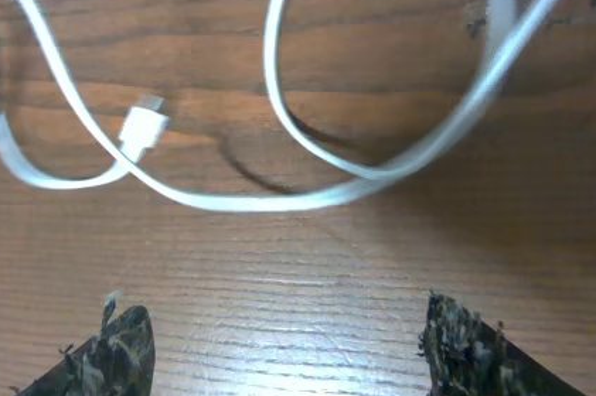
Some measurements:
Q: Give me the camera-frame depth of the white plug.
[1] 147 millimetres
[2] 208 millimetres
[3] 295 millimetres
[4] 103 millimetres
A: 2
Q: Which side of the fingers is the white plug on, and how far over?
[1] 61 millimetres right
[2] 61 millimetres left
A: 2
